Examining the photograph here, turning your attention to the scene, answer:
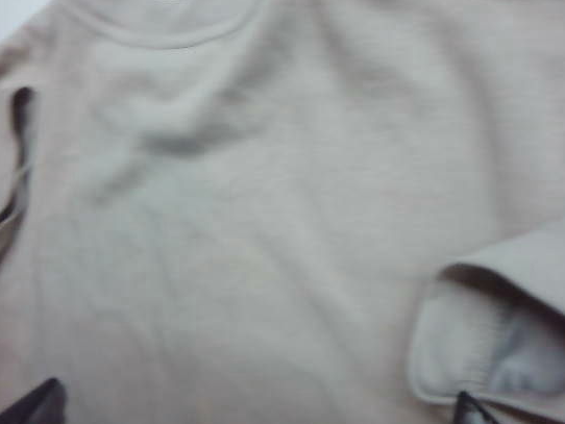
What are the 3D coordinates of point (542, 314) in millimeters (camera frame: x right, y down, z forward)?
(76, 30, 136)

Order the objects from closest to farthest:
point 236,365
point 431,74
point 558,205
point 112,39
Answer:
point 558,205 < point 431,74 < point 236,365 < point 112,39

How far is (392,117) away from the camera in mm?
169

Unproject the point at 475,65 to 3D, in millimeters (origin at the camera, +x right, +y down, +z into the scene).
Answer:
(64, -48, 154)

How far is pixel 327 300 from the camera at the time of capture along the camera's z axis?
17.7 cm

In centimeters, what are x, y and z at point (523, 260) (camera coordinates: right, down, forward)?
(7.1, 1.4, 13.8)

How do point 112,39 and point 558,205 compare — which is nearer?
point 558,205

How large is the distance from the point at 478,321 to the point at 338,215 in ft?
0.202

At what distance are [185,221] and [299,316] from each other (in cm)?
7.7

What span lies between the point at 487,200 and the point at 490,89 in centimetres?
3.6

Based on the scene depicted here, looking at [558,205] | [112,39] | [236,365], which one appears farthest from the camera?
[112,39]

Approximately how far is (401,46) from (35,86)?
25.5 centimetres

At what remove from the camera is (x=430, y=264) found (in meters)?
0.156

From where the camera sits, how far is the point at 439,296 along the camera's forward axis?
15.2 centimetres

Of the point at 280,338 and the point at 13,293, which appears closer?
the point at 280,338

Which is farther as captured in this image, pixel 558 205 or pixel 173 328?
pixel 173 328

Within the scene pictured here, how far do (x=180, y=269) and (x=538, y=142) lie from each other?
156 millimetres

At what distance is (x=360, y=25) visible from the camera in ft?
0.580

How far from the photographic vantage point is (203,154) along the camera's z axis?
8.68 inches

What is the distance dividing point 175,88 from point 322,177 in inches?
3.67

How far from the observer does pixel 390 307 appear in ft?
0.532

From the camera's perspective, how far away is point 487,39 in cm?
15.3

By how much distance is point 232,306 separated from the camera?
0.203 m
